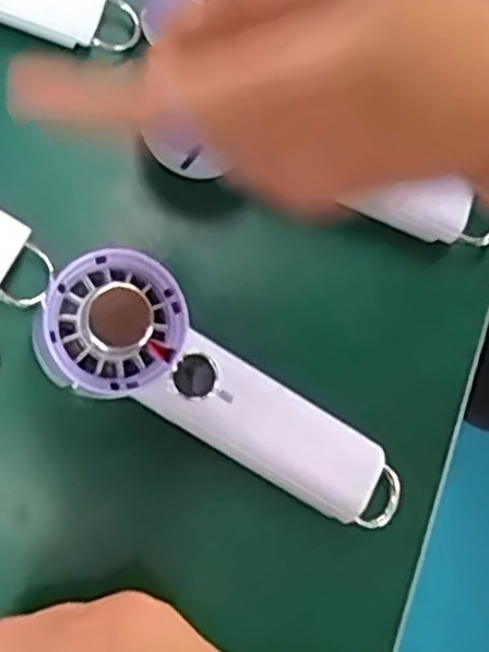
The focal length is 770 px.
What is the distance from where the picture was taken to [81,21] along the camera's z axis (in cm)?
40.2

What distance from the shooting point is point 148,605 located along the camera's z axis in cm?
28.5

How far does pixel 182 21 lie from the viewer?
24.4cm

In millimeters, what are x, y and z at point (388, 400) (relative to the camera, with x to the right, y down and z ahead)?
(76, 38, 443)

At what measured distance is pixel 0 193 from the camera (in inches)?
14.78

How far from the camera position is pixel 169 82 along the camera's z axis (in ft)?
0.758

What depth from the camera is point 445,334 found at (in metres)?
0.445

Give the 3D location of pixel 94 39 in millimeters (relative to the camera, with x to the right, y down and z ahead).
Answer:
(-83, -159, 405)

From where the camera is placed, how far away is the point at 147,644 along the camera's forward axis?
0.270 metres

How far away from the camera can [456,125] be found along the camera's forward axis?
9.57 inches

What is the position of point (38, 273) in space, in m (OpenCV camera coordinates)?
(-0.106, -0.028, 0.384)

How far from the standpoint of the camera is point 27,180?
380mm
